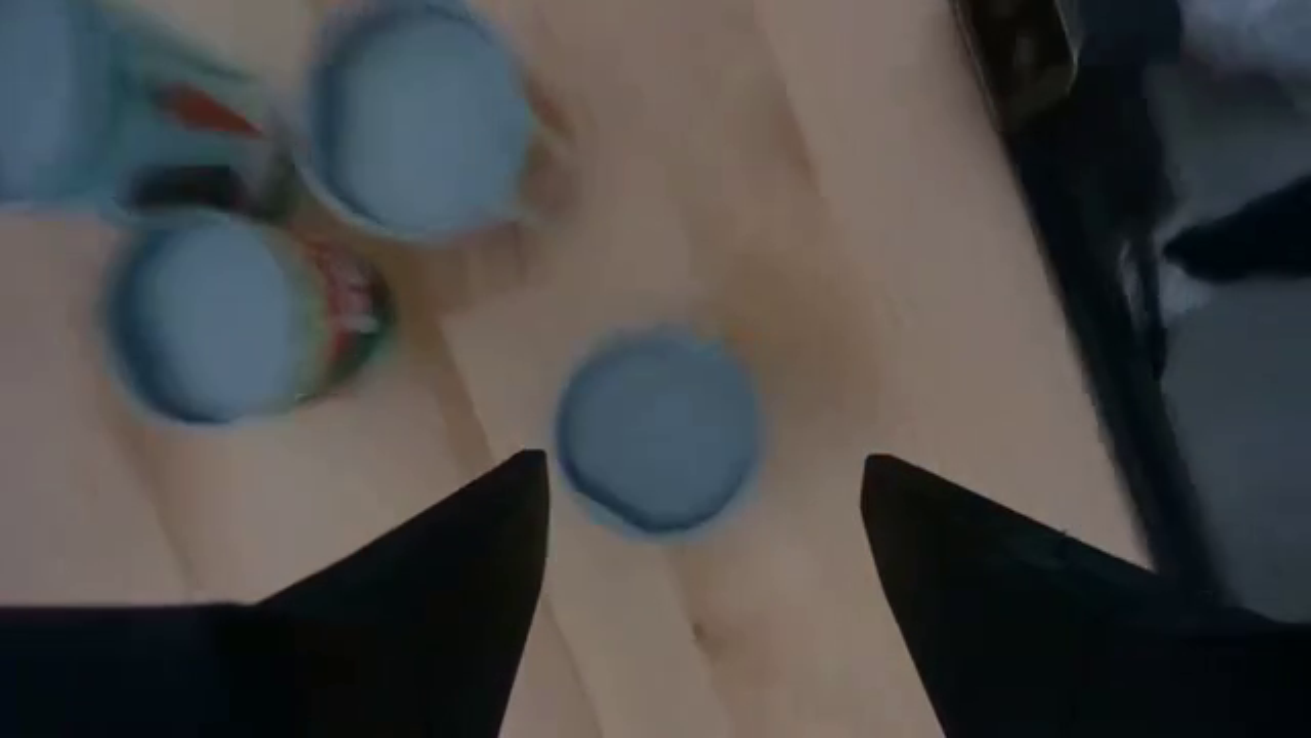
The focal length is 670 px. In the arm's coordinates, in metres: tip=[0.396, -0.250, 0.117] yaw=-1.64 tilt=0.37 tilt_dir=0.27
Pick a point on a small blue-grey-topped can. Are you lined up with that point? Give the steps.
Small blue-grey-topped can: pixel (658, 419)
Going straight down, the gripper lands at: (734, 437)
Gap right in the image: about -0.023 m
Gap up in the image: about 0.004 m
Image right, in the arm's axes = (cos(yaw), sin(yaw)) = (cos(-1.64), sin(-1.64)) = (-0.069, -0.998)
Image up, in the arm's axes = (-sin(yaw), cos(yaw)) = (0.998, -0.069)
Move = gap right * image right + gap up * image up = -0.023 * (-0.069, -0.998) + 0.004 * (0.998, -0.069) = (0.006, 0.023) m
New position = tip + move = (0.396, -0.250) + (0.006, 0.023) = (0.402, -0.227) m
Length of the move = sqrt(0.006^2 + 0.023^2) = 0.024 m
Lined up (within 0.02 m)? 0.024 >= 0.02, so no
